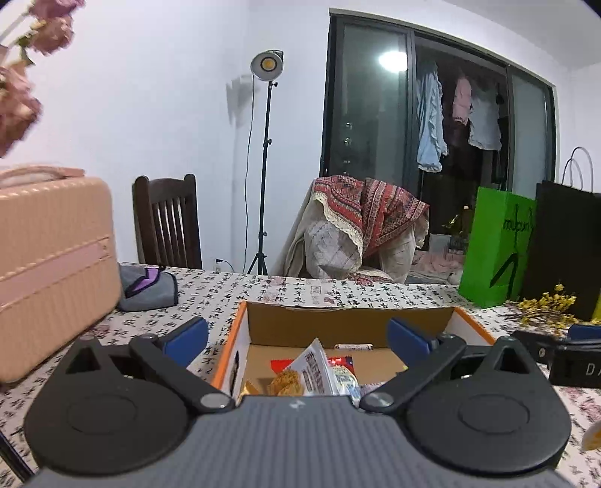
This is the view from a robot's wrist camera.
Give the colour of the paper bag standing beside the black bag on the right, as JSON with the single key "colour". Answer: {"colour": "green"}
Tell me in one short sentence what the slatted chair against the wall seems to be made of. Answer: The slatted chair seems to be made of wood.
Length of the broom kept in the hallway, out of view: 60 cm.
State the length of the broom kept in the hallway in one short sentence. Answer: The broom in the hallway is 60 cm long.
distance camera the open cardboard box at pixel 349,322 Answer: 38.4 centimetres
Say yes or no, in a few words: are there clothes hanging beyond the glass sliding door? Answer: Yes, clothes are hanging there.
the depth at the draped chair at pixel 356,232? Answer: 109.8 centimetres
